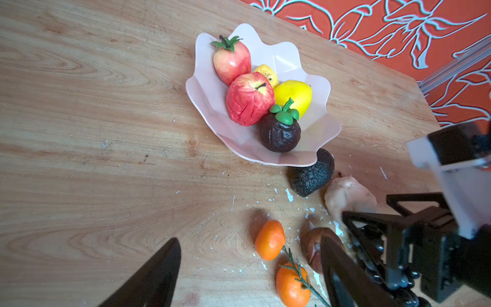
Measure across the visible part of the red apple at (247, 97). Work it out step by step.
Actual size ≈ 6.4 cm
Opposite edges: (233, 81), (264, 115)
Size in the image = √((264 - 233)² + (115 - 81)²) = 46 px
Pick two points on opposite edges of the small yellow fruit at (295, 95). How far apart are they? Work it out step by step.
Actual size ≈ 5.9 cm
Opposite edges: (277, 86), (310, 104)
Size in the image = √((310 - 277)² + (104 - 86)²) = 38 px
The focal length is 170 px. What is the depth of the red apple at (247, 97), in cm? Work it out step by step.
Distance from the camera = focal length · actual size / size in the image = 170 · 6.4 / 46 = 23.7 cm
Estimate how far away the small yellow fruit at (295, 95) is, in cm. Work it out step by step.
Distance from the camera = focal length · actual size / size in the image = 170 · 5.9 / 38 = 26.4 cm
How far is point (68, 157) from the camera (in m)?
0.196
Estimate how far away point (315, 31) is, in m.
0.532
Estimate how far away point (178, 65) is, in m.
0.303
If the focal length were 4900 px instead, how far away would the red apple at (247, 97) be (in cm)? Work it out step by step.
Distance from the camera = focal length · actual size / size in the image = 4900 · 6.4 / 46 = 681.7 cm
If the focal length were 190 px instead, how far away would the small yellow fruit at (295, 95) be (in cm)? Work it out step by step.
Distance from the camera = focal length · actual size / size in the image = 190 · 5.9 / 38 = 29.5 cm
